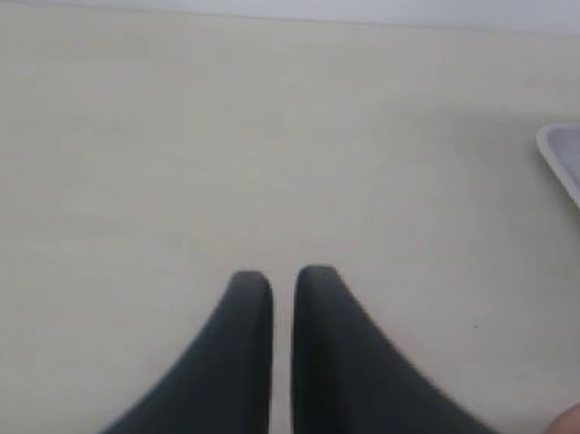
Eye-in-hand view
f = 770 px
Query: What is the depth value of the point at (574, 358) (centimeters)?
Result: 37.3 cm, roughly.
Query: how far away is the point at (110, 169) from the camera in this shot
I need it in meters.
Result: I'd say 0.461 m.
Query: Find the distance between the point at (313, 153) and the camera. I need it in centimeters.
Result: Somewhere near 49.5 cm.
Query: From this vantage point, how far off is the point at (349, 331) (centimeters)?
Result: 9.6 cm.
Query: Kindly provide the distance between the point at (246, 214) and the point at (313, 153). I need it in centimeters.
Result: approx 8.1 cm
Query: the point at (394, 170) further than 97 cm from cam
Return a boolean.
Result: false
